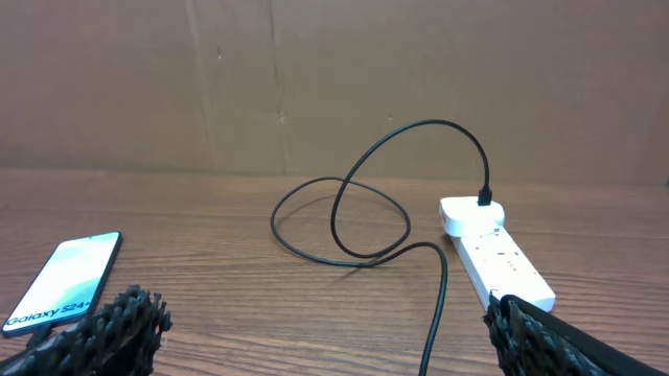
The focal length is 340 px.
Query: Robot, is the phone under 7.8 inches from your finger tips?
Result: No
